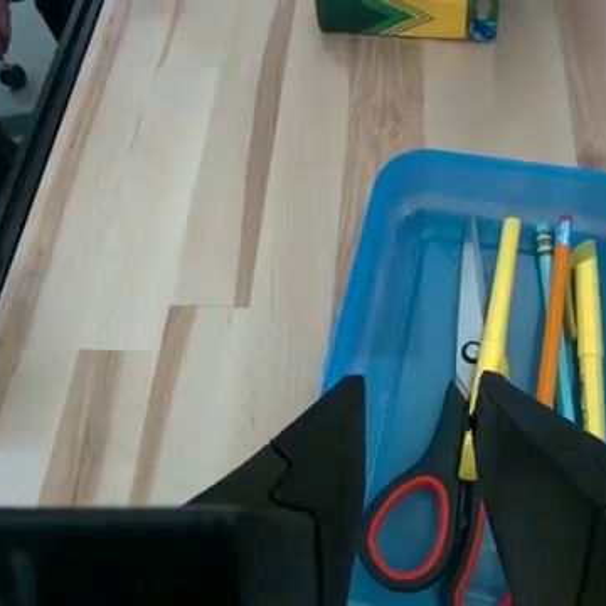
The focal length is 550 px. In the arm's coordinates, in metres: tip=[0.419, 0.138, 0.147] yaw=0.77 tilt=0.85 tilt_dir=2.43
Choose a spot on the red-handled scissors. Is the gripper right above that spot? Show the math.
Red-handled scissors: pixel (431, 477)
Going straight down, the gripper lands at: (426, 504)
Offset right in the image ≈ 0.003 m
Offset up in the image ≈ 0.010 m
Image right, in the arm's axes = (cos(yaw), sin(yaw)) = (cos(0.77), sin(0.77)) = (0.718, 0.696)
Image up, in the arm's axes = (-sin(yaw), cos(yaw)) = (-0.696, 0.718)
Move = offset right × image right + offset up × image up = 0.003 × (0.718, 0.696) + 0.010 × (-0.696, 0.718) = (-0.005, 0.009) m
New position = tip + move = (0.419, 0.138) + (-0.005, 0.009) = (0.414, 0.147) m
Distance to move = √((-0.005)² + 0.009²) = 0.010 m
Lined up (within 0.02 m)? 0.010 < 0.02, so yes
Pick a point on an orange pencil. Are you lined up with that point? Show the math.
Orange pencil: pixel (561, 251)
Going straight down, the gripper lands at: (426, 504)
Offset right in the image ≈ 0.073 m
Offset up in the image ≈ 0.119 m
Image right, in the arm's axes = (cos(yaw), sin(yaw)) = (cos(0.77), sin(0.77)) = (0.718, 0.696)
Image up, in the arm's axes = (-sin(yaw), cos(yaw)) = (-0.696, 0.718)
Move = offset right × image right + offset up × image up = 0.073 × (0.718, 0.696) + 0.119 × (-0.696, 0.718) = (-0.030, 0.136) m
New position = tip + move = (0.419, 0.138) + (-0.030, 0.136) = (0.389, 0.274) m
Distance to move = √((-0.030)² + 0.136²) = 0.139 m
Lined up (within 0.02 m)? 0.139 ≥ 0.02, so no
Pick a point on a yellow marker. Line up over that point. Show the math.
Yellow marker: pixel (494, 330)
Going straight down, the gripper lands at: (426, 504)
Offset right in the image ≈ 0.034 m
Offset up in the image ≈ 0.075 m
Image right, in the arm's axes = (cos(yaw), sin(yaw)) = (cos(0.77), sin(0.77)) = (0.718, 0.696)
Image up, in the arm's axes = (-sin(yaw), cos(yaw)) = (-0.696, 0.718)
Move = offset right × image right + offset up × image up = 0.034 × (0.718, 0.696) + 0.075 × (-0.696, 0.718) = (-0.028, 0.078) m
New position = tip + move = (0.419, 0.138) + (-0.028, 0.078) = (0.391, 0.216) m
Distance to move = √((-0.028)² + 0.078²) = 0.083 m
Lined up already (within 0.02 m)? 0.083 ≥ 0.02, so no
